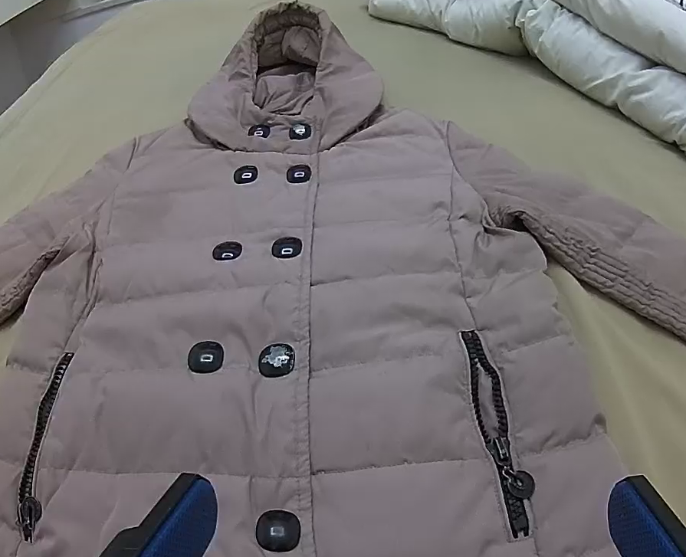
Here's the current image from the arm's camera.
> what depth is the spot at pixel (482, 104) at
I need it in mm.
733
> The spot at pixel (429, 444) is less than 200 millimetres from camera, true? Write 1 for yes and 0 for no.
0
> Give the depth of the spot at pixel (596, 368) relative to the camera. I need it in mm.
347
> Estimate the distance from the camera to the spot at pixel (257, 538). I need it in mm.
245
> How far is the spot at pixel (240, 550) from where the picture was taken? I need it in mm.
240
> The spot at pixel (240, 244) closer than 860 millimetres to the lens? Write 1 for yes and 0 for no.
1
